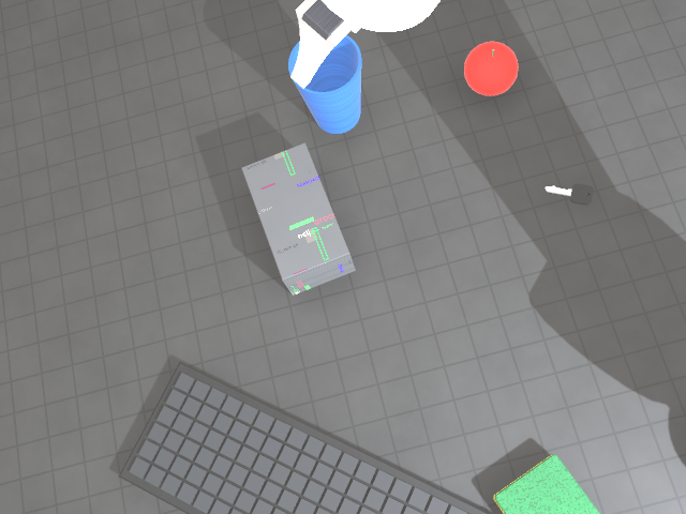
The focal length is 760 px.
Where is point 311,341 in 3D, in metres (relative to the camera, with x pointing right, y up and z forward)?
(-0.034, -0.089, 0.801)

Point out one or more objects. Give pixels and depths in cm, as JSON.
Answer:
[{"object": "box", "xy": [298, 220], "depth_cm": 78.0}, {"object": "cup", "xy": [331, 76], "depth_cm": 85.6}, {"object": "key", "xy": [575, 193], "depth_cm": 81.5}]

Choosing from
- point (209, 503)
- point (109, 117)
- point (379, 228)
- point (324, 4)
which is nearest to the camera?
point (324, 4)

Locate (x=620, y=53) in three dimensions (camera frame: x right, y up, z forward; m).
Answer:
(0.317, 0.234, 0.864)

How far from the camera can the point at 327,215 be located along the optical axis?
777mm

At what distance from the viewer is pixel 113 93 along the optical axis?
36.47 inches

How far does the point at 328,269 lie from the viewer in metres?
0.783

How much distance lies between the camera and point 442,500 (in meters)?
0.724

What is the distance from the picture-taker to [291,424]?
763mm

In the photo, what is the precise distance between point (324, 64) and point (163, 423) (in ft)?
1.384

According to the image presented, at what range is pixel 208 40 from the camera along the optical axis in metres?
0.934

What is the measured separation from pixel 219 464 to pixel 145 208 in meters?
0.307

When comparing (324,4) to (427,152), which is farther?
(427,152)

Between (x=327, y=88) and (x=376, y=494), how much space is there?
451mm

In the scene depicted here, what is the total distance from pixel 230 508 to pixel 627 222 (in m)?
0.504

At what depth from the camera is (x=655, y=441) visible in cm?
73.1

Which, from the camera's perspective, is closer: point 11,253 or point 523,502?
point 523,502

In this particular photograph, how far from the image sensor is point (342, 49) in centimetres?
80.8
